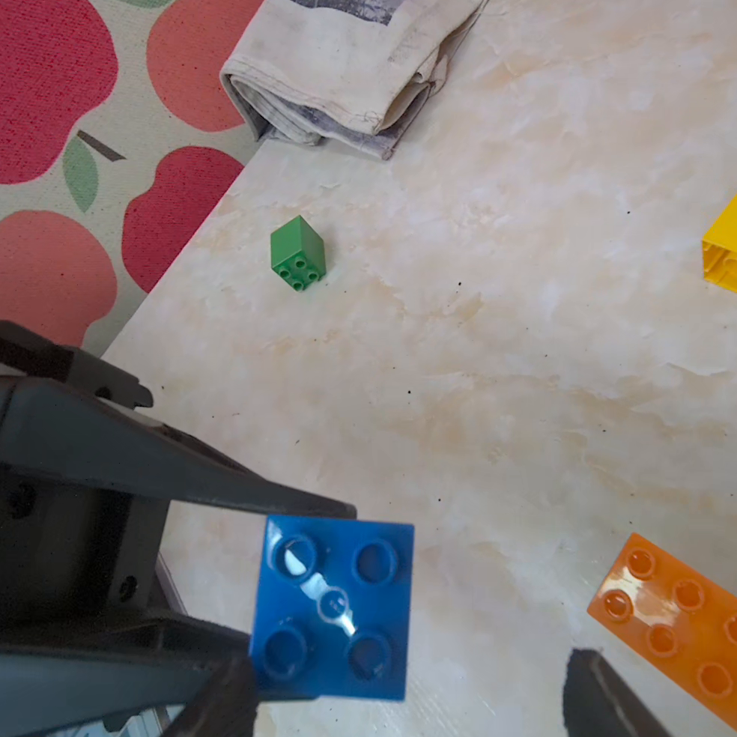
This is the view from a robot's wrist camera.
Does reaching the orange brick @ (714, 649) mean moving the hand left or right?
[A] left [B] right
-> B
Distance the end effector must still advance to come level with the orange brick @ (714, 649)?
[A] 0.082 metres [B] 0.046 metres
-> B
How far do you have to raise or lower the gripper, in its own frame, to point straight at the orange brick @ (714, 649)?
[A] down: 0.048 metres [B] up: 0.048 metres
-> A
